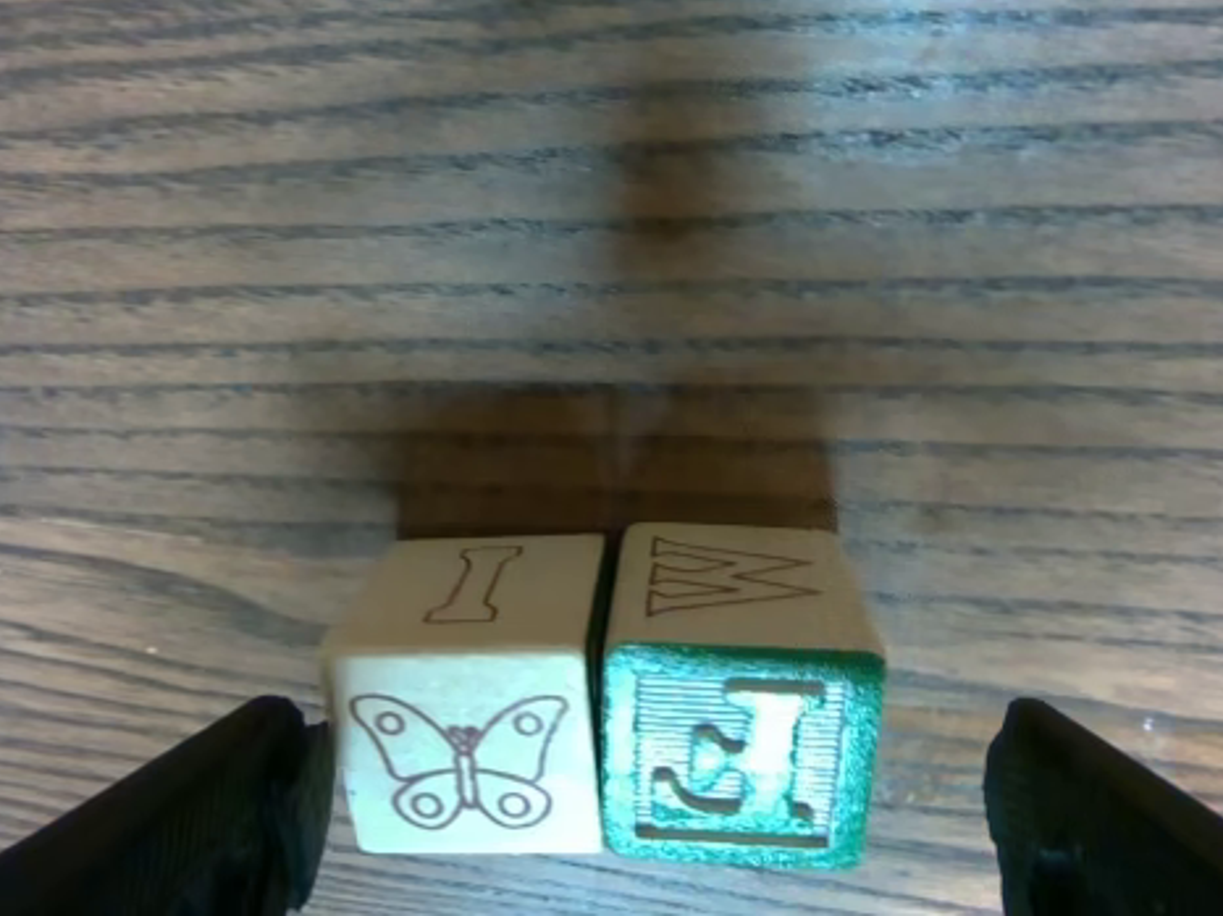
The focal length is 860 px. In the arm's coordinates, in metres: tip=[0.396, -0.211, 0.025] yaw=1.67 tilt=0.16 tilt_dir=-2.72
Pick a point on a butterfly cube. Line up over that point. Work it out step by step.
Butterfly cube: pixel (457, 641)
Where the gripper would land: (618, 746)
Gap right in the picture: about -0.018 m
Gap up in the picture: about 0.012 m
Picture right, in the arm's axes = (cos(yaw), sin(yaw)) = (cos(1.67), sin(1.67)) = (-0.099, 0.995)
Picture up, in the arm's axes = (-sin(yaw), cos(yaw)) = (-0.995, -0.099)
Move = gap right * picture right + gap up * picture up = -0.018 * (-0.099, 0.995) + 0.012 * (-0.995, -0.099) = (-0.010, -0.019) m
New position = tip + move = (0.396, -0.211) + (-0.010, -0.019) = (0.386, -0.230) m
Length of the move = sqrt((-0.010)^2 + (-0.019)^2) = 0.021 m
Lined up before moving (within 0.02 m)? 0.021 >= 0.02, so no
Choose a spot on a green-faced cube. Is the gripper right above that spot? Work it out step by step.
Green-faced cube: pixel (744, 667)
Where the gripper would land: (618, 746)
Gap right in the picture: about 0.014 m
Gap up in the picture: about 0.011 m
Picture right, in the arm's axes = (cos(yaw), sin(yaw)) = (cos(1.67), sin(1.67)) = (-0.099, 0.995)
Picture up, in the arm's axes = (-sin(yaw), cos(yaw)) = (-0.995, -0.099)
Move = gap right * picture right + gap up * picture up = 0.014 * (-0.099, 0.995) + 0.011 * (-0.995, -0.099) = (-0.012, 0.013) m
New position = tip + move = (0.396, -0.211) + (-0.012, 0.013) = (0.384, -0.198) m
Length of the move = sqrt((-0.012)^2 + 0.013^2) = 0.018 m
Lined up (within 0.02 m)? 0.018 < 0.02, so yes
